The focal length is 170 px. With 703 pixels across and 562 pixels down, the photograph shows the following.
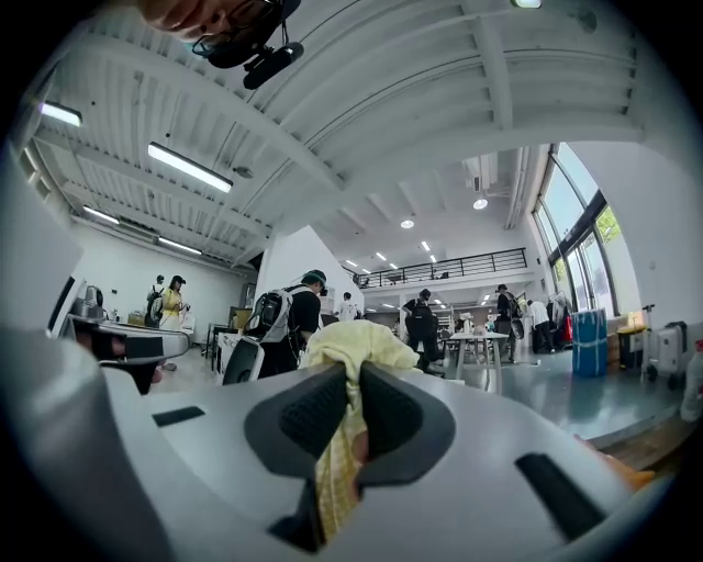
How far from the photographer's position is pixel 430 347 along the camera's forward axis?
2.161m

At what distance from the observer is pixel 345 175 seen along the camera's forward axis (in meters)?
1.884

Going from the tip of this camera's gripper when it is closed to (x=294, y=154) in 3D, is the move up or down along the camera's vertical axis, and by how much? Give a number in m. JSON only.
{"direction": "up", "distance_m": 1.350}

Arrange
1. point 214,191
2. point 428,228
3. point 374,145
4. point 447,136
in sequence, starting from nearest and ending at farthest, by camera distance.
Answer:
point 447,136 → point 374,145 → point 214,191 → point 428,228

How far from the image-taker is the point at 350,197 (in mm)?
1879

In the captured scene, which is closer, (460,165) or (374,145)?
(374,145)

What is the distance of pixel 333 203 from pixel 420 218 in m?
5.479

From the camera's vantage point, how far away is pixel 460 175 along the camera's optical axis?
3994 mm

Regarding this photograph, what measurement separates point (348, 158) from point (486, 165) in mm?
4429

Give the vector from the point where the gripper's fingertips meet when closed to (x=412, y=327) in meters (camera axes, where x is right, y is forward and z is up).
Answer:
(0.878, 2.243, -0.655)

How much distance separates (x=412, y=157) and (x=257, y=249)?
3603mm

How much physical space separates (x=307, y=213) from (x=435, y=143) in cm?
190.5

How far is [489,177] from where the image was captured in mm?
3627

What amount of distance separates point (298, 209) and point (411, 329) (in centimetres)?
259.7

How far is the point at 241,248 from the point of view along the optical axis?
4010 millimetres

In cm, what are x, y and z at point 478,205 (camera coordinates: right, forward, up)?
(430.6, 466.7, 259.0)

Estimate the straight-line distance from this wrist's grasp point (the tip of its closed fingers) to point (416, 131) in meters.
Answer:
1.992

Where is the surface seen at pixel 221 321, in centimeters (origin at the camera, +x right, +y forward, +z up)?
(-428.3, 443.2, -131.7)

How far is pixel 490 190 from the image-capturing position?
411.4 centimetres

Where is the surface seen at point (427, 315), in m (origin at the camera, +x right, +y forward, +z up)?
(1.059, 2.239, -0.507)

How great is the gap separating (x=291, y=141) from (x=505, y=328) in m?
4.902

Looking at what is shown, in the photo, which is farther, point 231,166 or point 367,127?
point 231,166

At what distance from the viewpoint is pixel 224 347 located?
6.796 feet

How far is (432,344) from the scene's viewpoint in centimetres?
216.7

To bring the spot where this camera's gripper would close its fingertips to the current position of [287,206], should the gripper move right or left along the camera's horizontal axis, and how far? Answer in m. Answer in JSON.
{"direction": "left", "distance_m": 1.095}

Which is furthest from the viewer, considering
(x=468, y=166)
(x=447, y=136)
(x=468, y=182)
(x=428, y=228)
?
(x=428, y=228)

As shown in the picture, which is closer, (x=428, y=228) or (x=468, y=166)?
(x=468, y=166)
